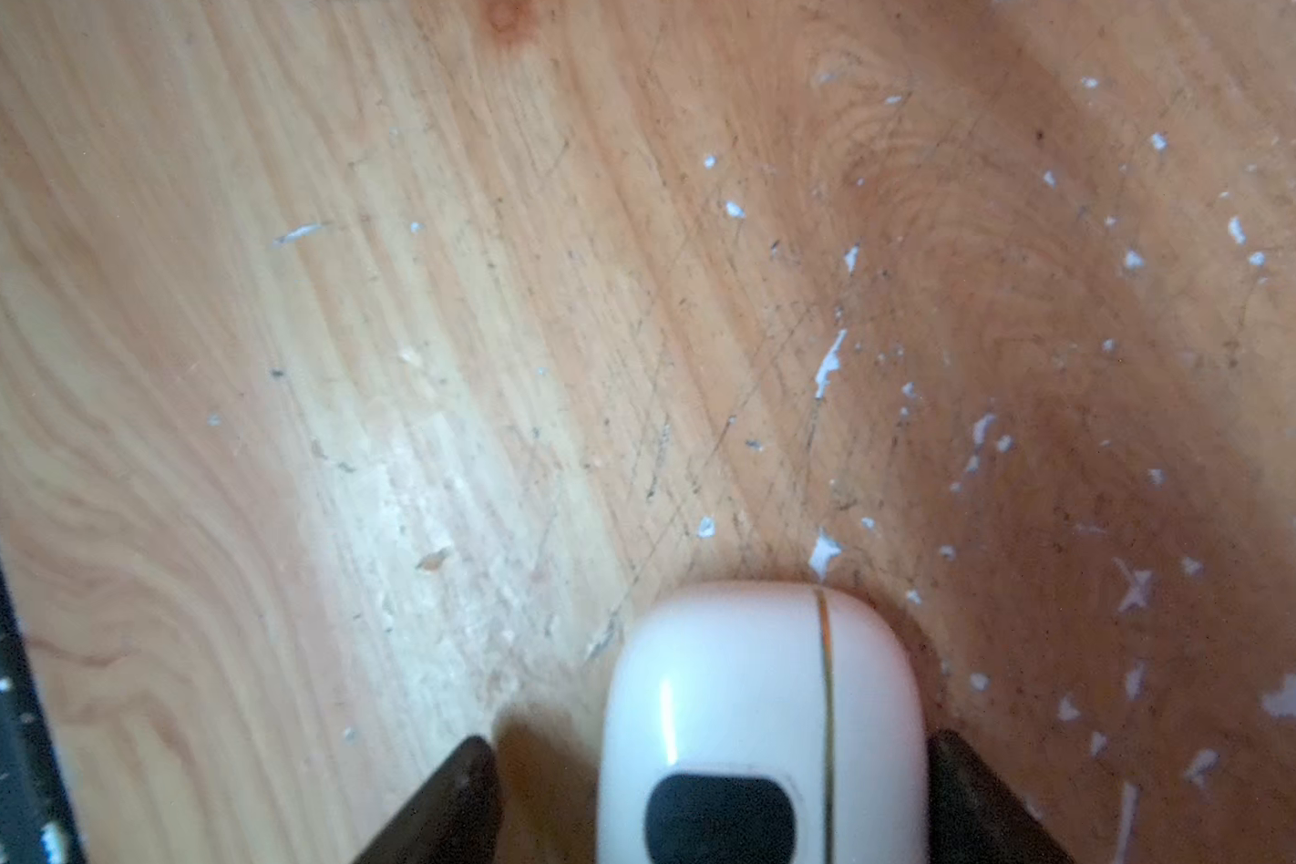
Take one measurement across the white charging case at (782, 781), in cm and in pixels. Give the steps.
Actual span ≈ 4.5 cm
Edges: (600, 781), (926, 781)
Span in pixels = 926 - 600 = 326 px
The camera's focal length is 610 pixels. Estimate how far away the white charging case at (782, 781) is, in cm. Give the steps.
Depth = focal length × actual span / span in pixels = 610 × 4.5 / 326 = 8.4 cm
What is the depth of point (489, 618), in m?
0.103
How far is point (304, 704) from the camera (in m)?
0.100
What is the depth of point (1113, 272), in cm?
11.3
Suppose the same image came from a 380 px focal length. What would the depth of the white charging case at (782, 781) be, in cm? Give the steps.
Depth = focal length × actual span / span in pixels = 380 × 4.5 / 326 = 5.2 cm
